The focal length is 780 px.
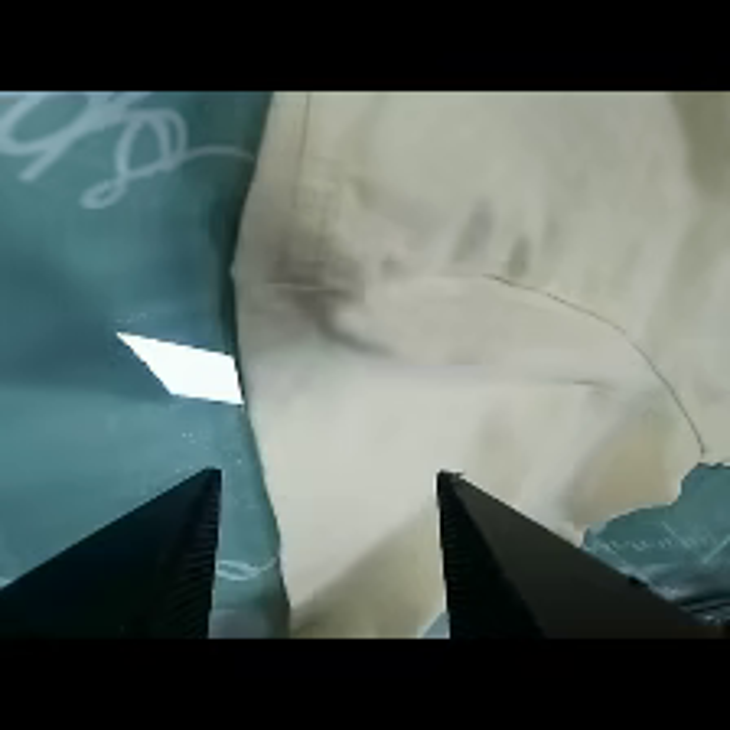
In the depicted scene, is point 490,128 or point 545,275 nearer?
point 490,128

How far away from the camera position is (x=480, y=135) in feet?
0.60

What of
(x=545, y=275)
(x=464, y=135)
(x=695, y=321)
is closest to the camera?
(x=464, y=135)

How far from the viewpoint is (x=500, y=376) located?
257 millimetres

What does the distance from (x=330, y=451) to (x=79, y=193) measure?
0.12 meters

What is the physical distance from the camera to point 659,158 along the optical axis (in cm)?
22.7

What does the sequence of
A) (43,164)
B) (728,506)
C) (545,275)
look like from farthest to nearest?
(728,506), (545,275), (43,164)

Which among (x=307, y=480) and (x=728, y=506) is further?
(x=728, y=506)

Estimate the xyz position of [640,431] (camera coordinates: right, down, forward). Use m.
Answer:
(0.134, 0.024, 0.350)

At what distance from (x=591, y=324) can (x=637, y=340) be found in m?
0.04

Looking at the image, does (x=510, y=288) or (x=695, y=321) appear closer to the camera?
(x=510, y=288)

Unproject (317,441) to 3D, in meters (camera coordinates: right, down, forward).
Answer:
(-0.007, 0.019, 0.229)

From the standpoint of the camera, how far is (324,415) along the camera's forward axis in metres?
0.22

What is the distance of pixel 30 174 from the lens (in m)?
0.14

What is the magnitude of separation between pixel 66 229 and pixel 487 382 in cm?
14.9

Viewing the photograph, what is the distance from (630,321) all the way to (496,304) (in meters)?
0.07

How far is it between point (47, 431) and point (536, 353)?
155 millimetres

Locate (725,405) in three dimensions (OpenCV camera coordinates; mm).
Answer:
(186, 14, 379)

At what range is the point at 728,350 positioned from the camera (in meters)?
0.34

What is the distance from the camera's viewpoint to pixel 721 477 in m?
0.45

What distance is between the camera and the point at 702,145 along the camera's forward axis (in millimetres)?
233

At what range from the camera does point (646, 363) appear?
1.002ft

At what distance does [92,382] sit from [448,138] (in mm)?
98
